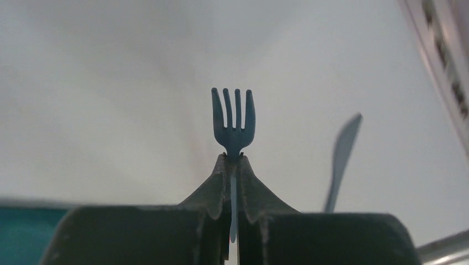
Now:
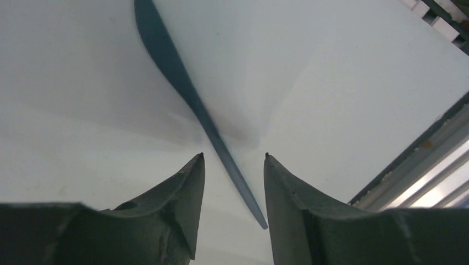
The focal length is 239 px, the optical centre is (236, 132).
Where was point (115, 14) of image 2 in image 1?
[337, 123]
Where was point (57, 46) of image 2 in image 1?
[293, 124]
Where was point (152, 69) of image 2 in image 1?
[331, 154]
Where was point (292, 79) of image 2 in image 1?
[396, 187]
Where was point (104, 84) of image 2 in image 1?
[299, 150]
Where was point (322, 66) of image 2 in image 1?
[415, 186]
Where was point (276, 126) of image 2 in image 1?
[369, 205]
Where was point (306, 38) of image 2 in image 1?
[417, 171]
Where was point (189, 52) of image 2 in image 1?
[357, 154]
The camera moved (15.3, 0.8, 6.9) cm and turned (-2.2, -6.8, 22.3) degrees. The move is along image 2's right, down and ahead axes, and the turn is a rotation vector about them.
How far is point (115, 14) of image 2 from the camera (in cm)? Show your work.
Match in image 1: (337, 123)
Lens distortion: small
With the camera's turn undone = (337, 123) rotated by (2.2, 6.8, -22.3) degrees = (359, 67)
Disparity in x = 359 − 115 = 244 px
Pixels from centre = 359 − 236 = 123 px
Depth = (focal length × move right − pixels from centre × move ahead) / disparity = (239 × 15.3 − 123 × 6.9) / 244 = (3656.7 − 848.7) / 244 = 2808 / 244 = 11.5 cm
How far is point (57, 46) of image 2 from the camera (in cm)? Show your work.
Match in image 1: (293, 124)
Lens distortion: small
With the camera's turn undone = (293, 124) rotated by (2.2, 6.8, -22.3) degrees = (314, 87)
Disparity in x = 314 − 57 = 257 px
Pixels from centre = 314 − 236 = 78 px
Depth = (focal length × move right − pixels from centre × move ahead) / disparity = (239 × 15.3 − 78 × 6.9) / 257 = (3656.7 − 538.2) / 257 = 3118.5 / 257 = 12.1 cm
